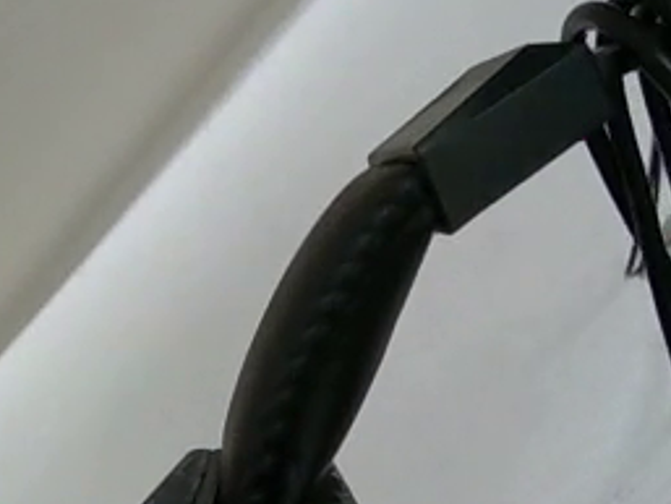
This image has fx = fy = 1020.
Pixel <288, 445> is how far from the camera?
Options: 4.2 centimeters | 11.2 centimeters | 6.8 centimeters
11.2 centimeters

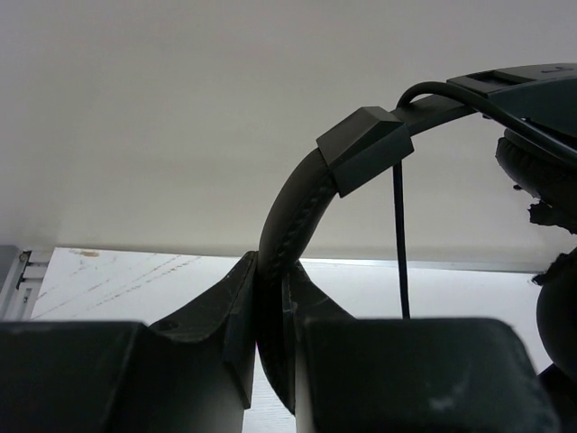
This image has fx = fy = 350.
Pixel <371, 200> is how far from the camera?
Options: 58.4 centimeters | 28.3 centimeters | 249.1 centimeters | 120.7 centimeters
58.4 centimeters

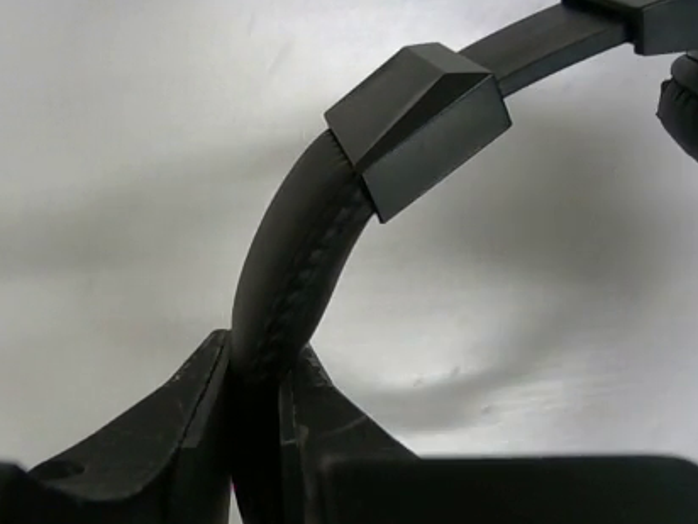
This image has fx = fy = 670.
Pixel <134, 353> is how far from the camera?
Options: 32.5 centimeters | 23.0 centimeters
23.0 centimeters

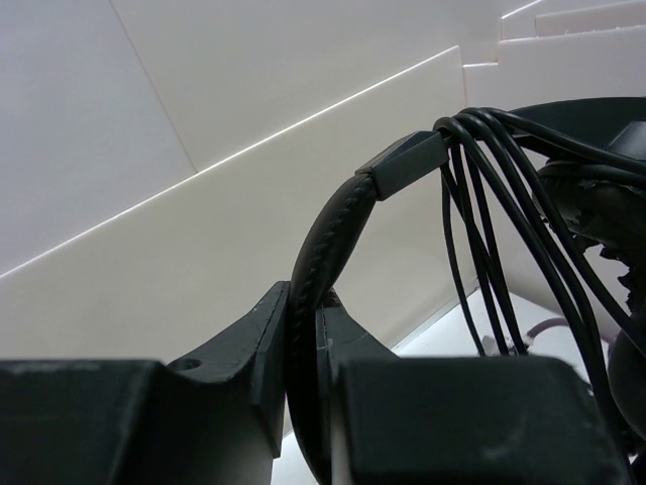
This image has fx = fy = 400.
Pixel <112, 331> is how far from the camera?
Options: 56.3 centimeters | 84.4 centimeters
56.3 centimeters

